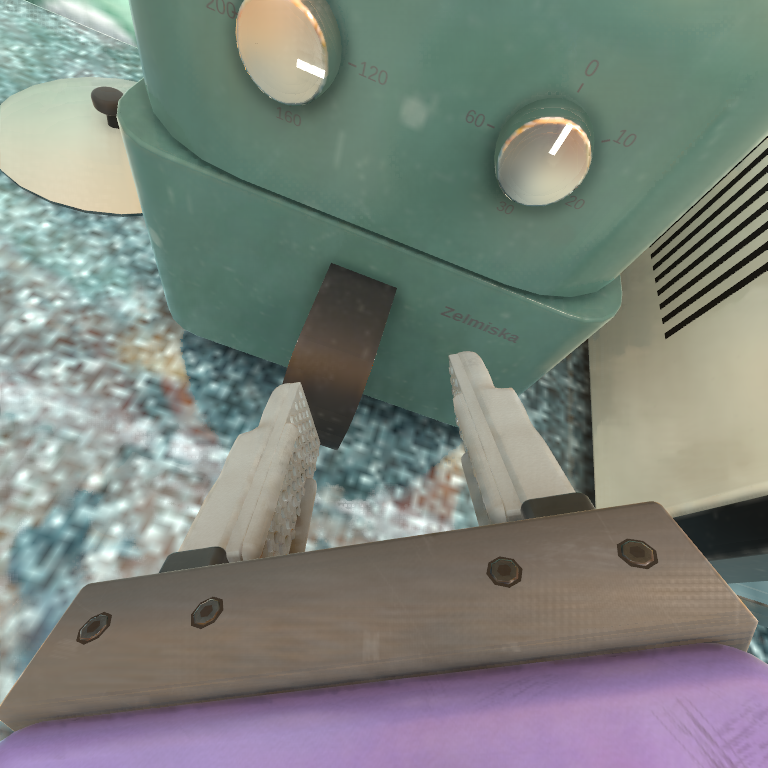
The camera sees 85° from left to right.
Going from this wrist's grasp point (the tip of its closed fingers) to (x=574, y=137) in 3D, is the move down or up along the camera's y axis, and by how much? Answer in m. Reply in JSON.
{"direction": "up", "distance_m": 0.083}

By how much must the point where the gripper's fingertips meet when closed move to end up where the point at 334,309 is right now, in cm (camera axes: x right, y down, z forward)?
(-2.3, -4.2, 4.6)

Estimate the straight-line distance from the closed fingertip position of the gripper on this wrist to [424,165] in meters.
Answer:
0.09

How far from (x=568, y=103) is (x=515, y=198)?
0.099 feet

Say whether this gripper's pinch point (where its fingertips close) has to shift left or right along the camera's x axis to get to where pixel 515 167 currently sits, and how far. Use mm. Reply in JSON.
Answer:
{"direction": "right", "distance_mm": 45}

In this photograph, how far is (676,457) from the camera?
27.7cm

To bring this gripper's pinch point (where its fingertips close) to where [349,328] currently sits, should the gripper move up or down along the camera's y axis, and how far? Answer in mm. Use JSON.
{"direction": "up", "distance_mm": 33}

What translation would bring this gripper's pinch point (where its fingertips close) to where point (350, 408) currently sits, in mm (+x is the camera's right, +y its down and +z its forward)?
(-14, 5, 40)

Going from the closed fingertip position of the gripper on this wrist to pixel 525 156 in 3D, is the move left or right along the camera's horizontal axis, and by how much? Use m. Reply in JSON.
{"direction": "right", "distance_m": 0.048}

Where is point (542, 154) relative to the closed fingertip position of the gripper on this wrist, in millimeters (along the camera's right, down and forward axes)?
(53, -81, -19)

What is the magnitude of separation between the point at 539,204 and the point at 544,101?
0.101ft

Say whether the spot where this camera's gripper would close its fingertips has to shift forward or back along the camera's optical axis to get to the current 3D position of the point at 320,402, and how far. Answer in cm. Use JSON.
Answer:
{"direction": "forward", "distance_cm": 3.9}

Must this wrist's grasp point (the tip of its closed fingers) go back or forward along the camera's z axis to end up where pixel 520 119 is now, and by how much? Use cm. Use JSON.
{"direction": "back", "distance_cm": 2.1}

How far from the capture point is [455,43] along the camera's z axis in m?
0.13

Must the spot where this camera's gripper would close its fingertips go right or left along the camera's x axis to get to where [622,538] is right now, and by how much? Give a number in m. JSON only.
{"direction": "right", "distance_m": 0.035}

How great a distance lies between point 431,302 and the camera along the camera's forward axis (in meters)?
0.22

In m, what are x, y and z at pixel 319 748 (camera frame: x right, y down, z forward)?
(-0.007, 0.038, 0.043)

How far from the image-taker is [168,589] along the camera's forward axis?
0.07 metres

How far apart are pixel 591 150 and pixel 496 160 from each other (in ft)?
0.10

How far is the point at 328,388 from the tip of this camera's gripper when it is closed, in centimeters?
4.4
